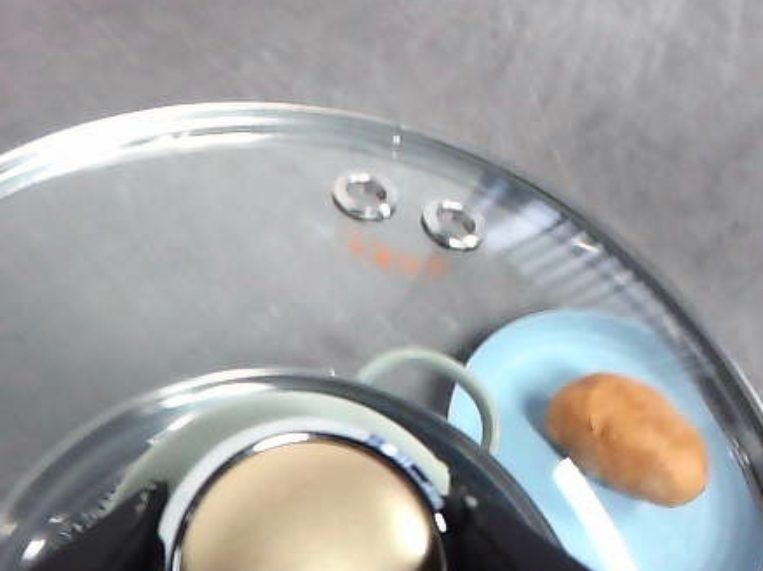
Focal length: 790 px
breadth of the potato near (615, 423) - 2.4 inches.
